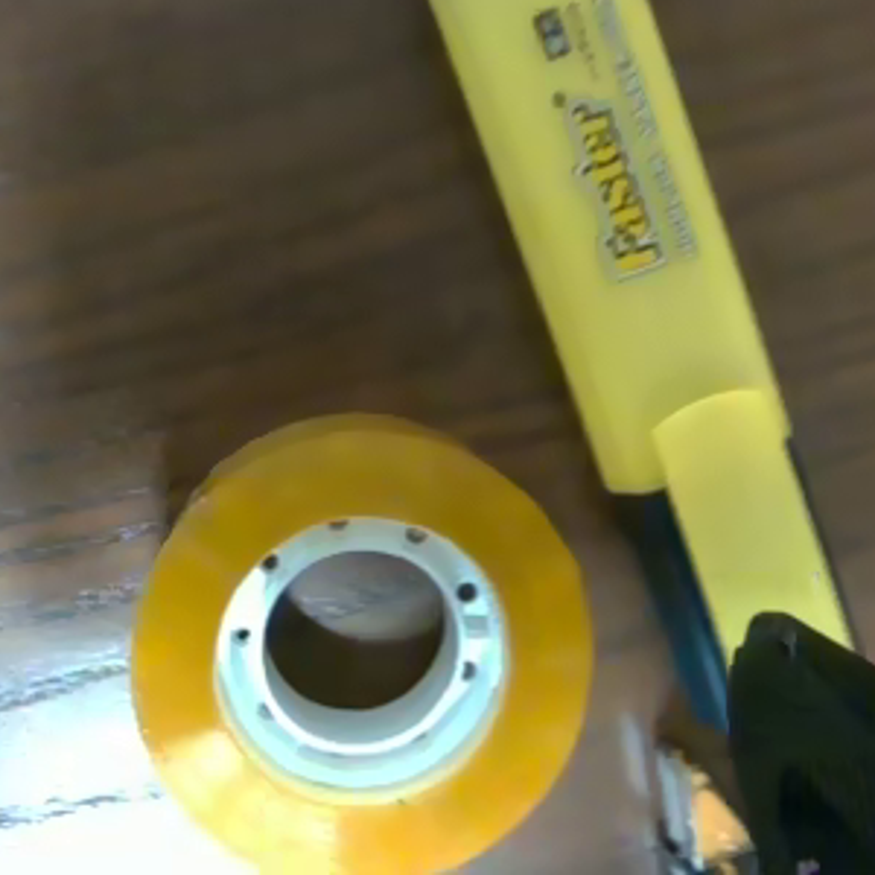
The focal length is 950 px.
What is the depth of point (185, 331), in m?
0.128
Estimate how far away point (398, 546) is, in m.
0.115
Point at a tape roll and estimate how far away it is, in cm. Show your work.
Location: (331, 788)
Opposite edges: (135, 644), (590, 644)
Apparent size = 590 − 135 = 455 px
Actual size ≈ 5.4 cm
Distance = focal length × actual size / apparent size = 950 × 5.4 / 455 = 11.3 cm
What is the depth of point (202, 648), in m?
0.111
